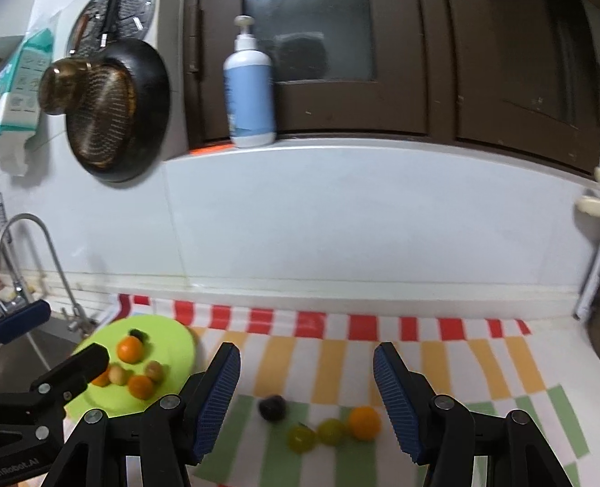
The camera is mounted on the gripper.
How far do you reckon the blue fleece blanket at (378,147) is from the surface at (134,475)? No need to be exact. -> Not in the image.
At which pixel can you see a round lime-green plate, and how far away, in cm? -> (176,346), 34cm
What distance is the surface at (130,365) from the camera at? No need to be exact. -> Around 31cm.
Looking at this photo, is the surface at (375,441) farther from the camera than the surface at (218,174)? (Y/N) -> N.
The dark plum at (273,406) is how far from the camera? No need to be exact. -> Around 24cm.
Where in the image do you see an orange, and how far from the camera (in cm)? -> (365,422), 22cm
